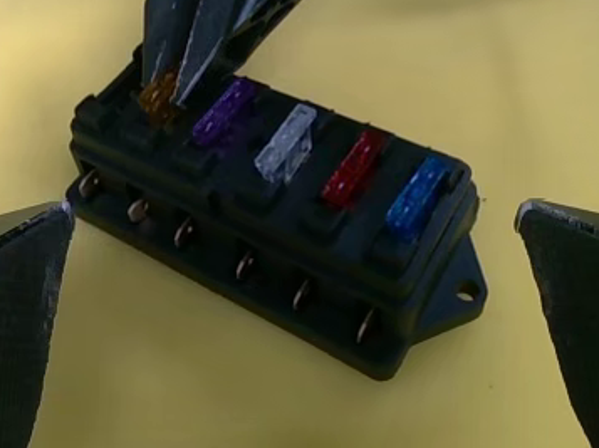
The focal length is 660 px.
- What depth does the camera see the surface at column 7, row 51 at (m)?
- 0.206 m
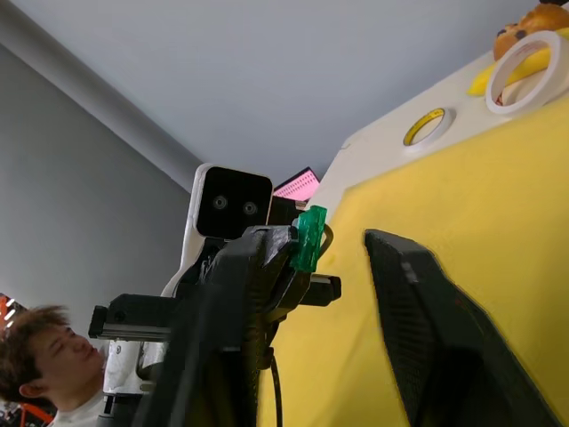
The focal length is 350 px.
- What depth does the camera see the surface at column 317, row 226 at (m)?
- 0.103 m
